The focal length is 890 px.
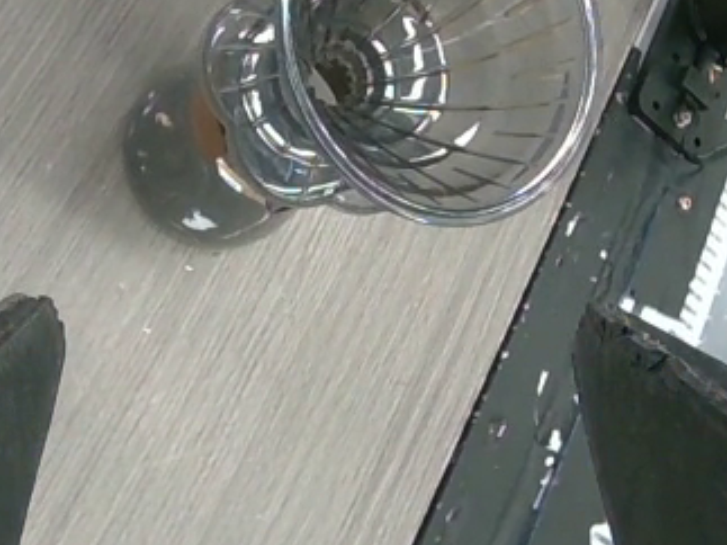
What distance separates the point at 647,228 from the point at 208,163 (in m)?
0.285

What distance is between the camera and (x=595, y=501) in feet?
1.693

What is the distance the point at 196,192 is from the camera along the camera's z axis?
16.16 inches

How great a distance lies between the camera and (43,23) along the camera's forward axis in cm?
38.7

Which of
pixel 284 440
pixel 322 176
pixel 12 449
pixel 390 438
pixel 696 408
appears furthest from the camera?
pixel 390 438

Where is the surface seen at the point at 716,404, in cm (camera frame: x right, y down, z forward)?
(3.9, 1.4, 9.9)

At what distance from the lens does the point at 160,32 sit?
16.27 inches

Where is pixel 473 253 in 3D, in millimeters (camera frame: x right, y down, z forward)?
(60, -11, 491)

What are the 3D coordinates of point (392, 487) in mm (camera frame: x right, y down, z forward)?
(14, 108, 457)

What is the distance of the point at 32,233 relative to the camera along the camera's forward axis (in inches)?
14.95

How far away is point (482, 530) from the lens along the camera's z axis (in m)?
0.479

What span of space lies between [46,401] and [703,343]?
501 mm

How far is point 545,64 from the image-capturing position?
0.270 meters

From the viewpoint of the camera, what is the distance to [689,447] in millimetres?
106

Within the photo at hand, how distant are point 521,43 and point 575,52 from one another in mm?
18

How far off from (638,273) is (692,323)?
0.175ft

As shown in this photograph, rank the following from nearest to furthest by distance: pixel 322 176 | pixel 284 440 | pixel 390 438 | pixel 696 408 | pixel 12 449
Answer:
pixel 696 408 → pixel 12 449 → pixel 322 176 → pixel 284 440 → pixel 390 438

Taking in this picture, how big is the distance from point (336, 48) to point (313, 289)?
179 mm

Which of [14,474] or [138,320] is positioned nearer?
[14,474]

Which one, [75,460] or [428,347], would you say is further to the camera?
[428,347]

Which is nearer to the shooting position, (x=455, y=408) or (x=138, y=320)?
(x=138, y=320)

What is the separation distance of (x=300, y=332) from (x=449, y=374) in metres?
0.090

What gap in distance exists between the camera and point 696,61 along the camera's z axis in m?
0.574
